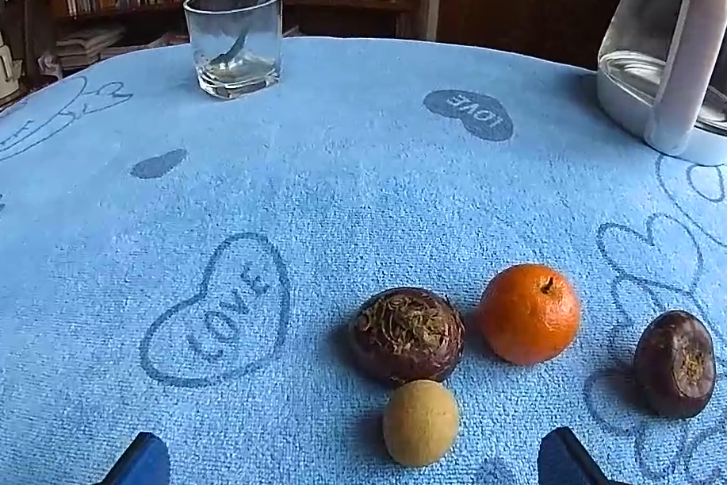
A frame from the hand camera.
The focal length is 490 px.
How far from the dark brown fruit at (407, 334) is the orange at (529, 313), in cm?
Roughly 4.5 centimetres.
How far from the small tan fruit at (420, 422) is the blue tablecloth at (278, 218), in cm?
Roughly 13.1 centimetres.
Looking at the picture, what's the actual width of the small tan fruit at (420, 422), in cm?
Roughly 2.4 centimetres.
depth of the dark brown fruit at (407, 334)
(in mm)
Roughly 167 millimetres.
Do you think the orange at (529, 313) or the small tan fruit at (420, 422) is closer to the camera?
The small tan fruit.
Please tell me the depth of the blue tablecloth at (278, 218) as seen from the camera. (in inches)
Roughly 9.2 inches.
